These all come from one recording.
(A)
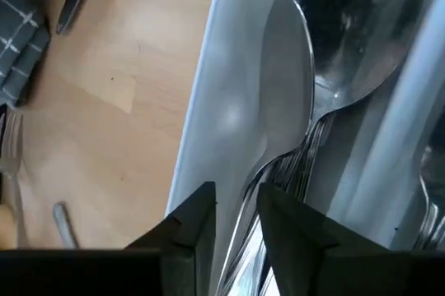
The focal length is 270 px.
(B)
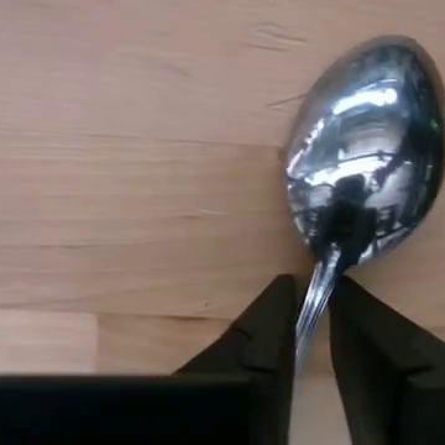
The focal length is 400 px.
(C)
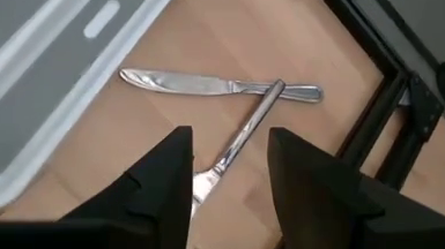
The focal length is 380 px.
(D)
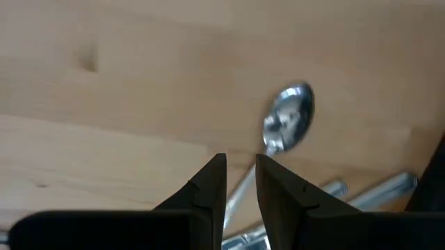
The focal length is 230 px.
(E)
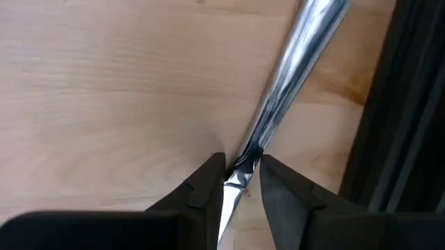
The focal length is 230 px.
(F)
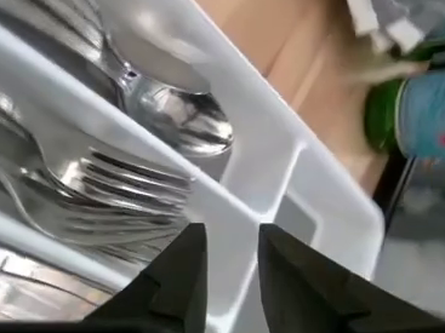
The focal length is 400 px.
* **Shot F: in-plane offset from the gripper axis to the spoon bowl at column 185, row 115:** 1 centimetre to the left and 2 centimetres up
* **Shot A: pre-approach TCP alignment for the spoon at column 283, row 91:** 2 centimetres to the right and 4 centimetres up
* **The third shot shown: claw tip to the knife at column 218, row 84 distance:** 24 centimetres
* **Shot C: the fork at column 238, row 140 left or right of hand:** right
